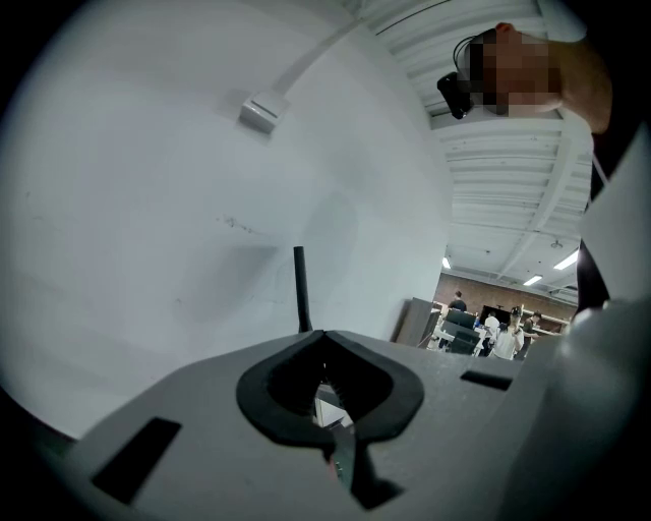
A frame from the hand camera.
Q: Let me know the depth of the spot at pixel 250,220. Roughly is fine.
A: Estimated at 0.31 meters.
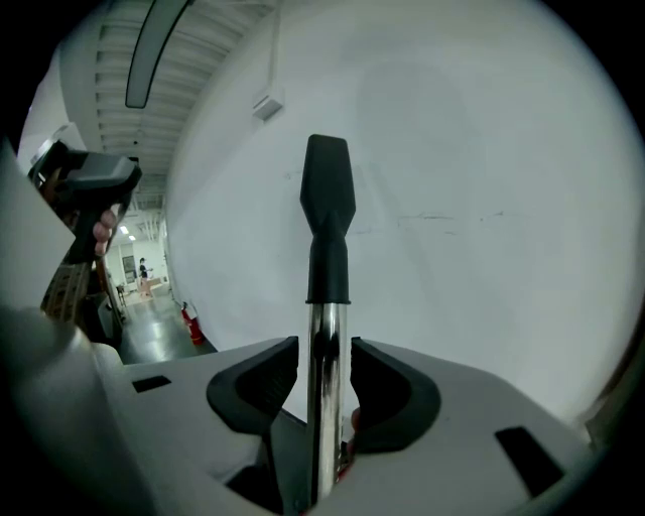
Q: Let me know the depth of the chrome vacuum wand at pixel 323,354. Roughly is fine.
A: Estimated at 0.09 meters.
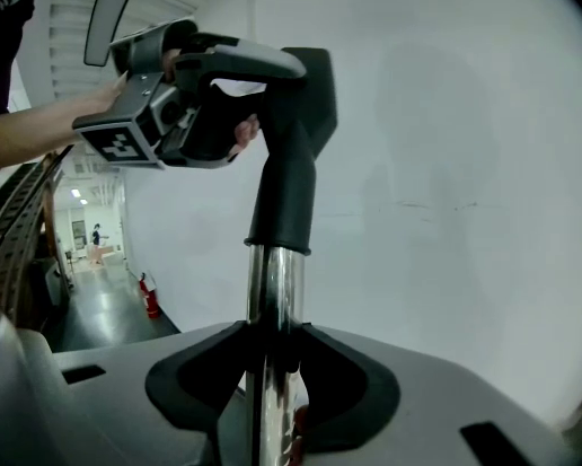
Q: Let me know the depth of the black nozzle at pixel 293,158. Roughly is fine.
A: Estimated at 0.11 meters.
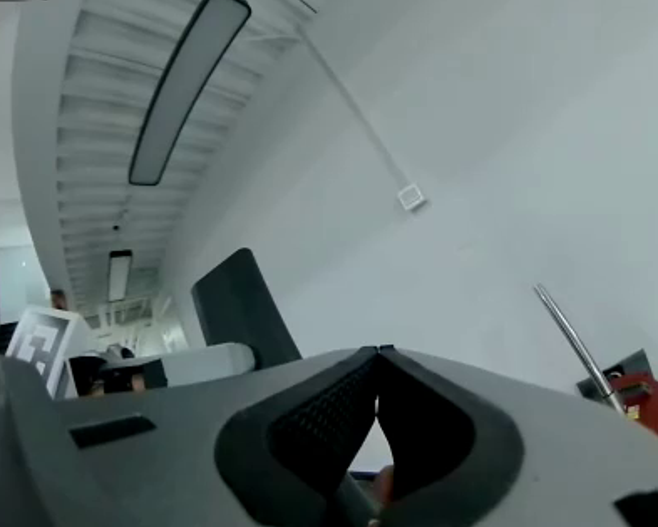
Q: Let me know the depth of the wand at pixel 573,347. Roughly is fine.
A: Estimated at 0.48 meters.
